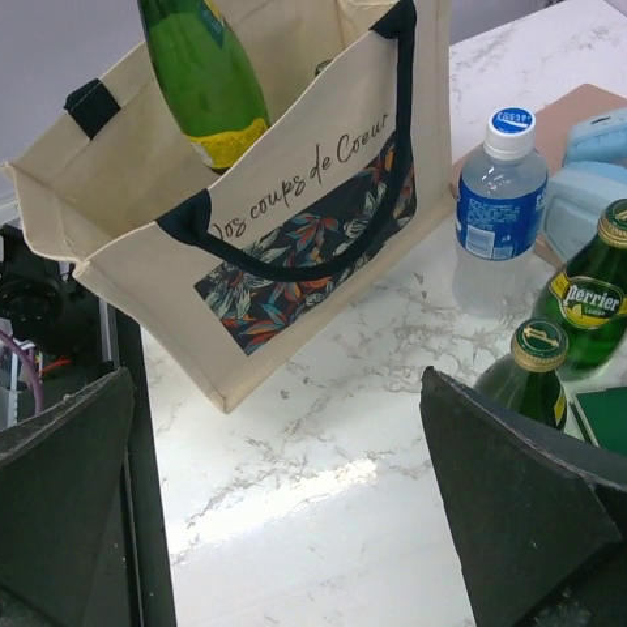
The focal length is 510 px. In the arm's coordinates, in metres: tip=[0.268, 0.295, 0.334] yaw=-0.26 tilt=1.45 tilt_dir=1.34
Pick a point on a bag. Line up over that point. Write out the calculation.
Bag: pixel (184, 268)
Going straight down, the gripper lands at: (368, 552)
Error right in the picture ≈ -0.101 m
Error up in the picture ≈ 0.168 m
Picture right, in the arm's axes = (cos(yaw), sin(yaw)) = (cos(-0.26), sin(-0.26)) = (0.966, -0.257)
Picture up, in the arm's axes = (-sin(yaw), cos(yaw)) = (0.257, 0.966)
Move = error right × picture right + error up × picture up = -0.101 × (0.966, -0.257) + 0.168 × (0.257, 0.966) = (-0.054, 0.188) m
New position = tip + move = (0.268, 0.295) + (-0.054, 0.188) = (0.214, 0.483) m
Length of the move = √((-0.054)² + 0.188²) = 0.196 m
Lined up before the move (within 0.02 m)? 0.196 ≥ 0.02, so no
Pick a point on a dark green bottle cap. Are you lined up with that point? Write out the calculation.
Dark green bottle cap: pixel (626, 227)
Going straight down, the gripper lands at: (368, 552)
Error right in the picture ≈ 0.180 m
Error up in the picture ≈ 0.138 m
Picture right, in the arm's axes = (cos(yaw), sin(yaw)) = (cos(-0.26), sin(-0.26)) = (0.966, -0.257)
Picture up, in the arm's axes = (-sin(yaw), cos(yaw)) = (0.257, 0.966)
Move = error right × picture right + error up × picture up = 0.180 × (0.966, -0.257) + 0.138 × (0.257, 0.966) = (0.209, 0.087) m
New position = tip + move = (0.268, 0.295) + (0.209, 0.087) = (0.477, 0.382) m
Length of the move = √(0.209² + 0.087²) = 0.226 m
Lined up (within 0.02 m)? 0.226 ≥ 0.02, so no
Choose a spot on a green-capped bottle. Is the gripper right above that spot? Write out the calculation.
Green-capped bottle: pixel (204, 72)
Going straight down, the gripper lands at: (368, 552)
Error right in the picture ≈ -0.061 m
Error up in the picture ≈ 0.259 m
Picture right, in the arm's axes = (cos(yaw), sin(yaw)) = (cos(-0.26), sin(-0.26)) = (0.966, -0.257)
Picture up, in the arm's axes = (-sin(yaw), cos(yaw)) = (0.257, 0.966)
Move = error right × picture right + error up × picture up = -0.061 × (0.966, -0.257) + 0.259 × (0.257, 0.966) = (0.008, 0.266) m
New position = tip + move = (0.268, 0.295) + (0.008, 0.266) = (0.276, 0.561) m
Length of the move = √(0.008² + 0.266²) = 0.266 m
Lined up (within 0.02 m)? 0.266 ≥ 0.02, so no
